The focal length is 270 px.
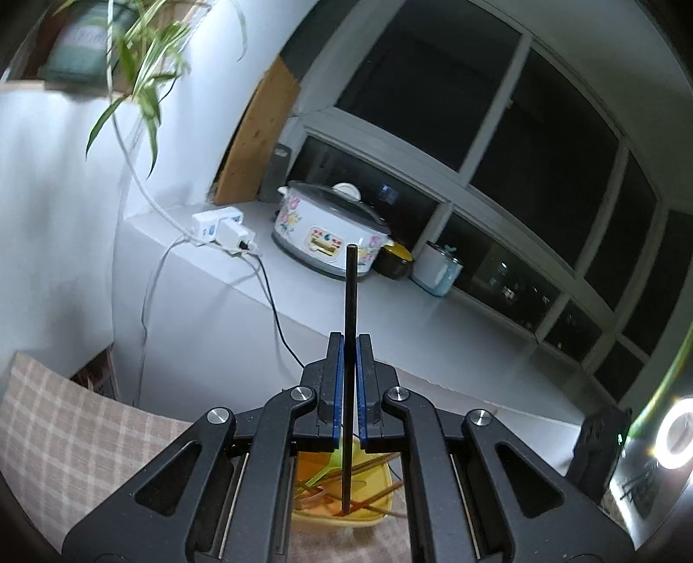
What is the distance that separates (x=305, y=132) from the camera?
3.216ft

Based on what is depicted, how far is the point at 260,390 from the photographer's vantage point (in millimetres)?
428

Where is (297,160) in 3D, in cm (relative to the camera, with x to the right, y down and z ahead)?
(-21.1, -48.3, 104.7)

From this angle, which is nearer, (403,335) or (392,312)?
(403,335)

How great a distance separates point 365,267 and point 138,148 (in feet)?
1.777

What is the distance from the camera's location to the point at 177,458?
4.7 cm

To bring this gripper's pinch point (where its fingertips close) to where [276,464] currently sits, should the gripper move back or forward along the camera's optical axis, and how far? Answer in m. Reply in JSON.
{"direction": "back", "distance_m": 0.081}

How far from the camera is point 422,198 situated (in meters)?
1.068

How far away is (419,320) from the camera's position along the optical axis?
0.631 m

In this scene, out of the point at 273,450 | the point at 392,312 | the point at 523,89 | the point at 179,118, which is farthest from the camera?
the point at 523,89

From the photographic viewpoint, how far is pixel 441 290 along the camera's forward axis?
2.962 feet

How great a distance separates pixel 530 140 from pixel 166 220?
1405mm

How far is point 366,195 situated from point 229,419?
1090mm

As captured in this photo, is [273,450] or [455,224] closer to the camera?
[273,450]

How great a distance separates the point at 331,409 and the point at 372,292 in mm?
567

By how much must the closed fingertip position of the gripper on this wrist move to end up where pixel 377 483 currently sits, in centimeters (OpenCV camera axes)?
(3.6, 21.4, 11.4)

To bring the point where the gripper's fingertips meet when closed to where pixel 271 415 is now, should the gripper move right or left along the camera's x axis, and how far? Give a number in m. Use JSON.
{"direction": "left", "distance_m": 0.022}

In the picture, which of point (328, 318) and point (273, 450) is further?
point (328, 318)

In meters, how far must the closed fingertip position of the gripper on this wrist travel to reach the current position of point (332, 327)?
0.282

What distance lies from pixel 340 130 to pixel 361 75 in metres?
0.277

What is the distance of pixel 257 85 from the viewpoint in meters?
0.521

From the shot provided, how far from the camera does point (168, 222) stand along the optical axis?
42.3cm

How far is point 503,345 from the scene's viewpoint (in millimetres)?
807

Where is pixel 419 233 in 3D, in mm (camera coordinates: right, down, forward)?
(308, -178, 1117)

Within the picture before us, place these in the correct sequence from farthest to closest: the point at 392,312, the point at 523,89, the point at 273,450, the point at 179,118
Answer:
1. the point at 523,89
2. the point at 392,312
3. the point at 179,118
4. the point at 273,450

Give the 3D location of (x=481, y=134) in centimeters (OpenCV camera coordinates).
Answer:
(57.4, -60.1, 92.4)

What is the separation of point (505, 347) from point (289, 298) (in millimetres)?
783
